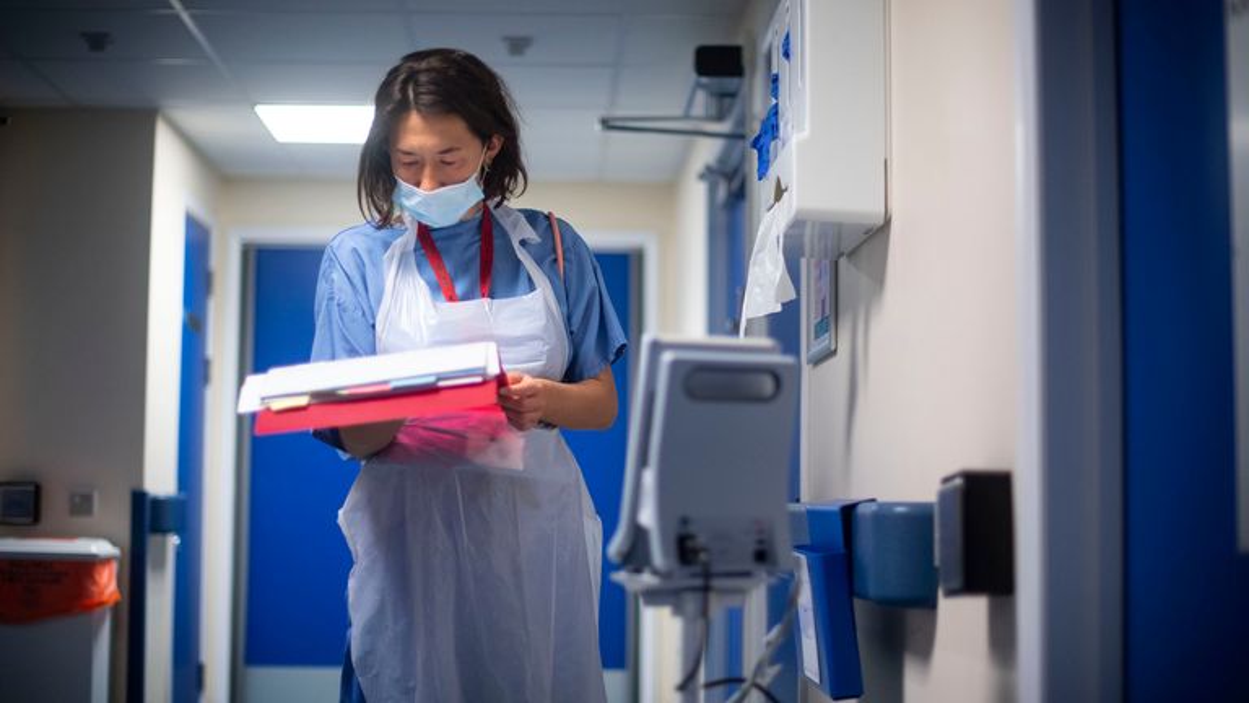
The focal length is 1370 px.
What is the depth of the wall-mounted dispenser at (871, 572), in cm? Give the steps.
Endpoints: (856, 500), (856, 700)
True span: about 27.1 cm
Span in pixels = 700 - 500 = 200 px
Depth = focal length * true span / span in pixels = 1370 * 27.1 / 200 = 185.6 cm
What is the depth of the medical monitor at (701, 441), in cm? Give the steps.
Endpoints: (695, 337), (695, 576)
True span: about 22.4 cm
Span in pixels = 576 - 337 = 239 px
Depth = focal length * true span / span in pixels = 1370 * 22.4 / 239 = 128.4 cm
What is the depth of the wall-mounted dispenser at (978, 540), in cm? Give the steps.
Endpoints: (974, 470), (973, 594)
True span: about 13.5 cm
Span in pixels = sqrt((974 - 973)^2 + (594 - 470)^2) = 124 px
Depth = focal length * true span / span in pixels = 1370 * 13.5 / 124 = 149.2 cm
